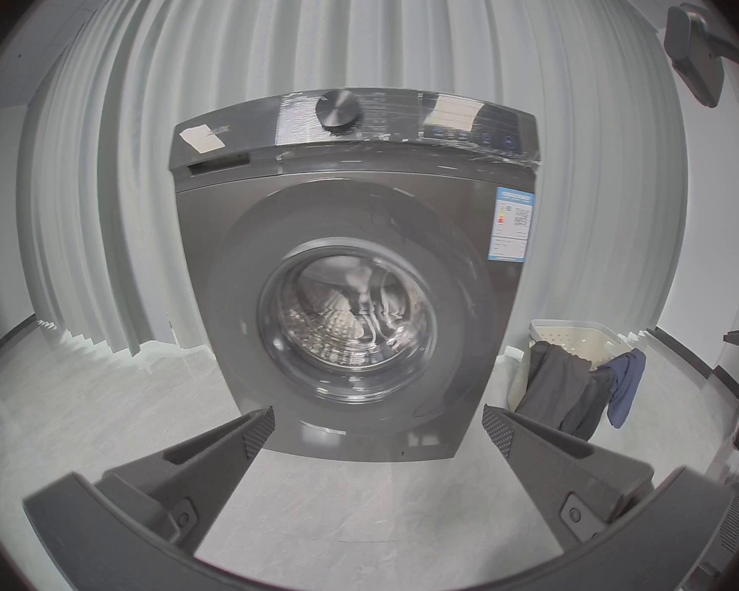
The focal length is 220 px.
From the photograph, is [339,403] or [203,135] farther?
[339,403]

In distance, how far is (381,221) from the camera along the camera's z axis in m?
0.267

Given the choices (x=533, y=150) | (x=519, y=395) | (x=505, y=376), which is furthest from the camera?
(x=505, y=376)

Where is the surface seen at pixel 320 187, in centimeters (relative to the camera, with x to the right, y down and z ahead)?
(-6.0, -13.3, 25.3)

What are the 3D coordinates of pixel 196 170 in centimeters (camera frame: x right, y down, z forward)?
(-27.5, -19.9, 27.0)

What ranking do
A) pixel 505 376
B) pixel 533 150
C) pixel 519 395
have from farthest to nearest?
1. pixel 505 376
2. pixel 519 395
3. pixel 533 150

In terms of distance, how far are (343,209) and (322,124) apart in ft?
0.380

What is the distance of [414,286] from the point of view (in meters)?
0.319

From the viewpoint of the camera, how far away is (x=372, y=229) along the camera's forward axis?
27.6 centimetres

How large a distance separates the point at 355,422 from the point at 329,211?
404 mm

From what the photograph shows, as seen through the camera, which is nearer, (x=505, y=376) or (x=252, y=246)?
(x=252, y=246)

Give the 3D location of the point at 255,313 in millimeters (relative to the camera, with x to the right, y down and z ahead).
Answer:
(-192, 30, 349)

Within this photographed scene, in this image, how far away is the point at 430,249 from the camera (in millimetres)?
277

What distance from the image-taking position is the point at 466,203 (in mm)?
283

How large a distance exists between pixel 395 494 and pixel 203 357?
106.6cm

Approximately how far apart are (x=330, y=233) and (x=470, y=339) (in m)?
0.261

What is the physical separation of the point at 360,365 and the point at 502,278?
31.4 cm

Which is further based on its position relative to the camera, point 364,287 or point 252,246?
point 364,287

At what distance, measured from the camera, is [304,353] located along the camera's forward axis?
45.8 cm

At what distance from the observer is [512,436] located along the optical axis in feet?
0.228

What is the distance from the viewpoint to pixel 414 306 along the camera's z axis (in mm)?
346

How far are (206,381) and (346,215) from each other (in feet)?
3.279

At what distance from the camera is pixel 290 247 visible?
30.6cm
